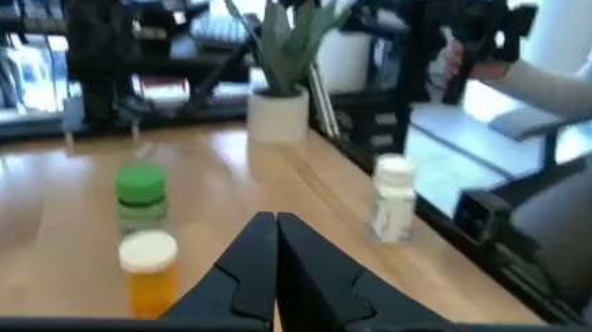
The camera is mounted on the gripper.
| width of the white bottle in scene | 4.2 cm. |
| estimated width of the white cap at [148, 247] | 4.6 cm. |
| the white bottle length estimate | 9.2 cm. |
